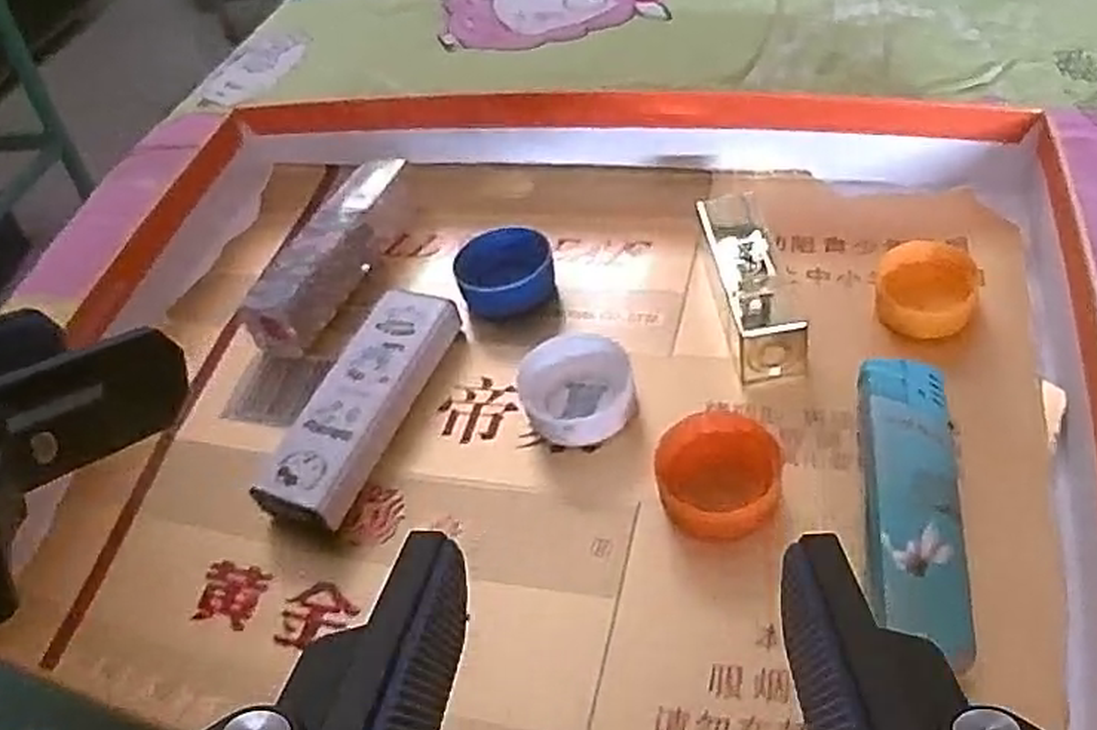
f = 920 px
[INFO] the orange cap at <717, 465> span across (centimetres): 3.0
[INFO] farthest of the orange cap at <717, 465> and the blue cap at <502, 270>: blue cap
